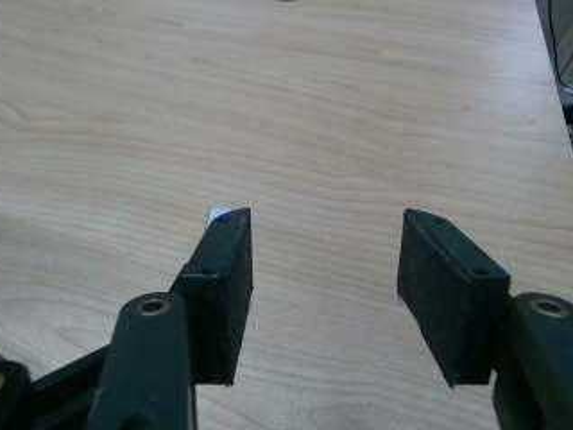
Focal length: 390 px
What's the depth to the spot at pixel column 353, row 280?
Approx. 18.2 centimetres.

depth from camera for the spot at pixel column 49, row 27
Approx. 34.9 centimetres.

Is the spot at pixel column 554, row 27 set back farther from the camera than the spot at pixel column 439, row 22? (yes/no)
Yes.

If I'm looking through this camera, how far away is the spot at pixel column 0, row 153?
Approx. 24.1 centimetres.

